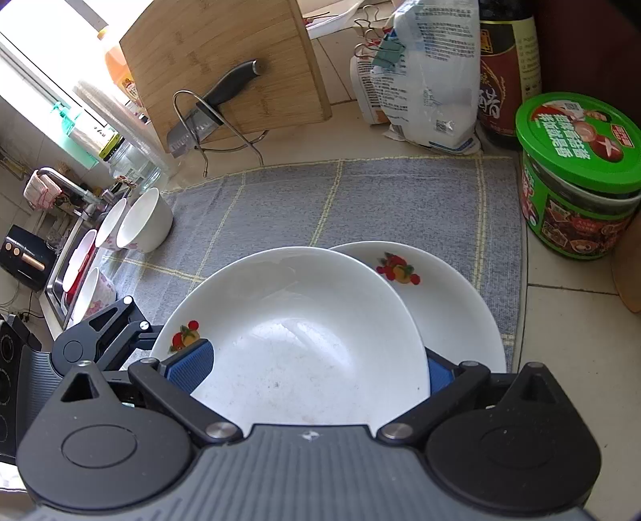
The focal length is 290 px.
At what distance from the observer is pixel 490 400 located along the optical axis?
77 millimetres

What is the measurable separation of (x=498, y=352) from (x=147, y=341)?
0.730 ft

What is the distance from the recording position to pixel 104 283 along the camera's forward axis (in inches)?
15.83

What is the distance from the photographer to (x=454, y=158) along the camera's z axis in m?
0.235

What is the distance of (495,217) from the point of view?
0.195 metres

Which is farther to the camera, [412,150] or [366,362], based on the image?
[412,150]

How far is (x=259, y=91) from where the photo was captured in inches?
11.08

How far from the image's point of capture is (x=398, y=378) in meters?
0.117

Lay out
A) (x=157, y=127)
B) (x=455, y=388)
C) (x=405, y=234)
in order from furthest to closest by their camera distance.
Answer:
(x=157, y=127)
(x=405, y=234)
(x=455, y=388)

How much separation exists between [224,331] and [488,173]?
0.804 ft

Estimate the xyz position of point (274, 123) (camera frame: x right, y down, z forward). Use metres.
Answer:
(-0.040, -0.174, 0.306)

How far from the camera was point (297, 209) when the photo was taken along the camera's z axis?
30.5 cm

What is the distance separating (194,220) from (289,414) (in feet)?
1.107

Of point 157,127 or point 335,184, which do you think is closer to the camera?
point 335,184

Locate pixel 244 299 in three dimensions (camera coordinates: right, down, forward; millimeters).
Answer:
(-39, 14, 178)

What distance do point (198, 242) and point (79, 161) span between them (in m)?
0.890

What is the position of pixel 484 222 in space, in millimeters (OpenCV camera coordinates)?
(135, -41, 198)

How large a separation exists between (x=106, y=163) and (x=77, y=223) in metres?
0.662

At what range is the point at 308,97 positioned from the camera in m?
0.259

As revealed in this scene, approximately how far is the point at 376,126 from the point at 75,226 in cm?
132.5

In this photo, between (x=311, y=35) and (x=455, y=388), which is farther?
(x=311, y=35)

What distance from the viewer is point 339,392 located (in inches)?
5.49

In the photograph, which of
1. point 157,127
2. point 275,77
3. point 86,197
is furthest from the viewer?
point 86,197
